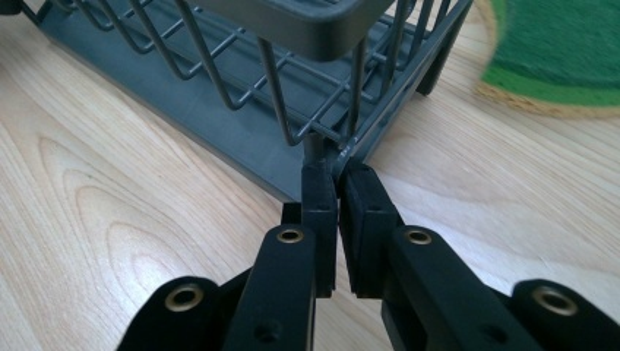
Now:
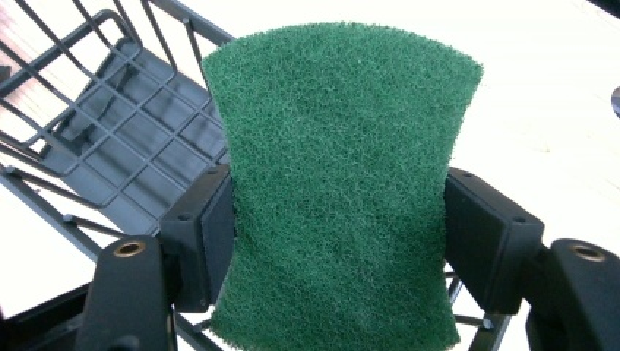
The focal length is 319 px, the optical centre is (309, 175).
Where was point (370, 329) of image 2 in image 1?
out of view
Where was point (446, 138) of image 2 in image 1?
out of view
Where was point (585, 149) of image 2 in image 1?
out of view
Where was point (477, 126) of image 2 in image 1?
out of view
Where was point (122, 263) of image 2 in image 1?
on the gripper
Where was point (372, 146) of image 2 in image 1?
out of view
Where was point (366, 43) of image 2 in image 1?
out of view
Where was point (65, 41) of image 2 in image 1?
out of view
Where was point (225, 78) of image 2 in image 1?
out of view
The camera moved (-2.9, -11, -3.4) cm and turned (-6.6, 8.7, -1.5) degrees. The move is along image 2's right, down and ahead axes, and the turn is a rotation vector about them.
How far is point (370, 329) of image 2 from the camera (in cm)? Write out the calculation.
Same point in image 1: out of view, so can't triangulate
Depth by eye ≈ 7.7 cm
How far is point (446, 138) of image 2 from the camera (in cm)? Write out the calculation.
Same point in image 1: out of view, so can't triangulate
Depth by eye ≈ 8.0 cm
